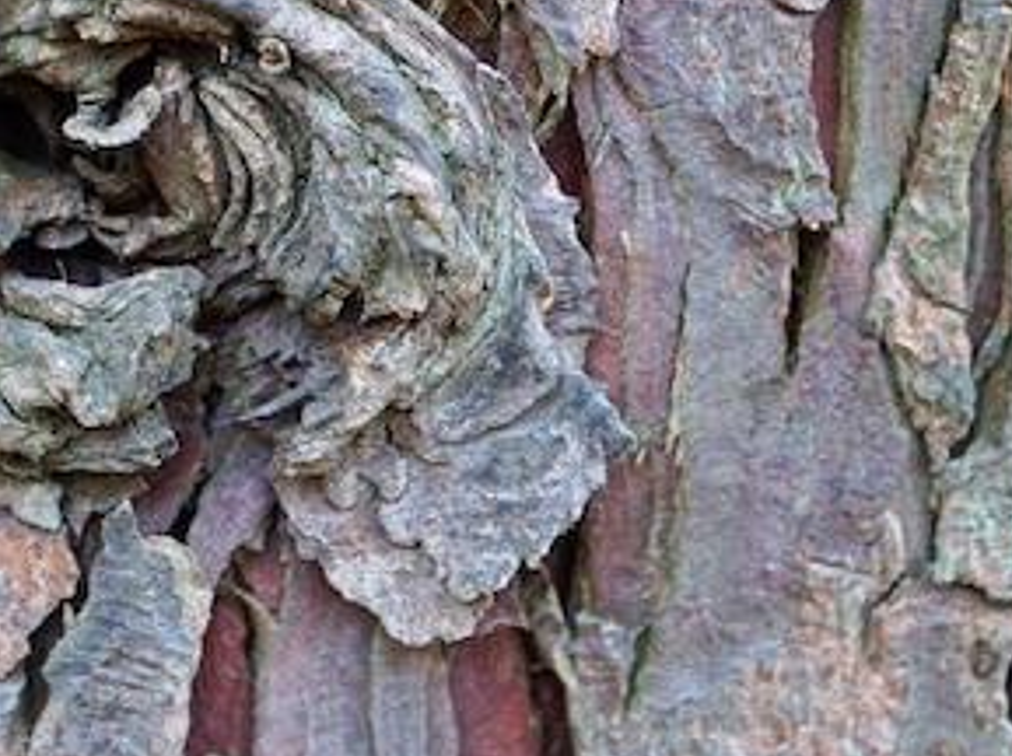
The light gray bark patch at pixel (x=940, y=239) lies at a distance from the gnarled knot at pixel (x=99, y=232) of about 131 mm.
The picture puts the gnarled knot at pixel (x=99, y=232) at a depth of 479 mm.
From the viewpoint of this photo, the light gray bark patch at pixel (x=940, y=239) is 481 mm away.
The distance between the lens and the point at (x=320, y=488) is 480 mm.
A straight line from the point at (x=320, y=488) to the point at (x=961, y=614) would be 104 mm long.
Measured from the camera, the point at (x=439, y=162) is 463 mm away.
The point at (x=404, y=439) and the point at (x=439, y=162) are 45 mm apart.
The range from the camera to the point at (x=404, y=439) is 477 mm.
